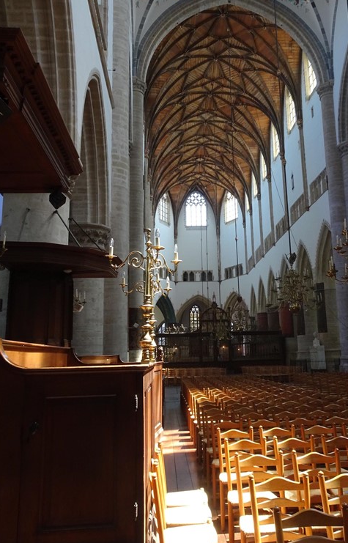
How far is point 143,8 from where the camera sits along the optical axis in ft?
61.4

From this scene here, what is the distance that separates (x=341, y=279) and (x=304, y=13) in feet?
33.6

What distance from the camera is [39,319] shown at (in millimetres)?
7162

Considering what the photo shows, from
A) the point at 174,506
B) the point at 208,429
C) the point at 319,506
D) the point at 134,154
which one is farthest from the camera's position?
the point at 134,154

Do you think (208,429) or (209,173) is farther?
(209,173)

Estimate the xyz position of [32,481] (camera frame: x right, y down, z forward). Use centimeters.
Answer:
(-69, 102, 258)

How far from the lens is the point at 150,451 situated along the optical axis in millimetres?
3780

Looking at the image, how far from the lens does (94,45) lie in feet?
31.2

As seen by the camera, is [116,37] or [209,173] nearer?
[116,37]

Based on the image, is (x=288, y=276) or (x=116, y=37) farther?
(x=288, y=276)

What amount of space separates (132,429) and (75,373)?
414mm

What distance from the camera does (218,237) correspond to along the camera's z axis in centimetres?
4391

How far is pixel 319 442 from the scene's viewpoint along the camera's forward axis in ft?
16.0

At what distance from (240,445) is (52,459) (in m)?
1.76

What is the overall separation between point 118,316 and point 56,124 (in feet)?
25.6

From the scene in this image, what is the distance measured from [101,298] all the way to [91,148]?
3.08 m

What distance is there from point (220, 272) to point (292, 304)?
25534 millimetres

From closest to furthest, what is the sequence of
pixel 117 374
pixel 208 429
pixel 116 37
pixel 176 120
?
pixel 117 374 → pixel 208 429 → pixel 116 37 → pixel 176 120

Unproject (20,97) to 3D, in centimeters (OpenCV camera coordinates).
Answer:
(-101, -115, 336)

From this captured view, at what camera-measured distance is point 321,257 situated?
20821 mm

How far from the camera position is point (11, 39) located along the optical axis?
9.46 ft

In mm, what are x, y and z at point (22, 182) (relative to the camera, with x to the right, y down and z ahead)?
(-1475, -863, 4998)

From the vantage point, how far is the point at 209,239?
144 feet
